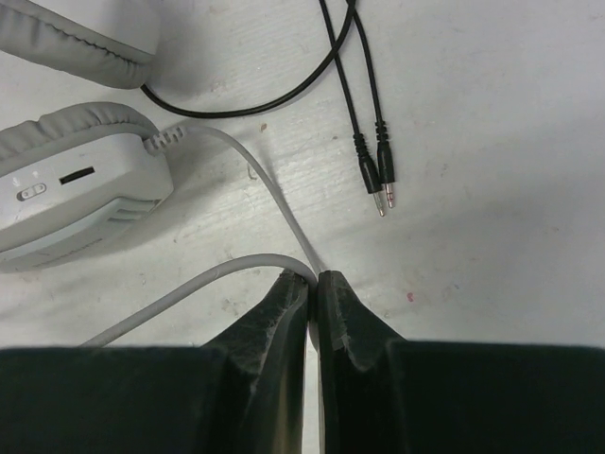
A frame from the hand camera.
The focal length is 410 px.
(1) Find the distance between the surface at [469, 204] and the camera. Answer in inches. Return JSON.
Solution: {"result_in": 8.8}
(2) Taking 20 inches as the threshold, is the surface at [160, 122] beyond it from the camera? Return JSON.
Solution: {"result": false}
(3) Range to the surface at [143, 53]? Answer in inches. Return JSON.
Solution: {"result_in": 8.0}
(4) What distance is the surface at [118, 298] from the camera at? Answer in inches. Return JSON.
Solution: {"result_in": 10.9}
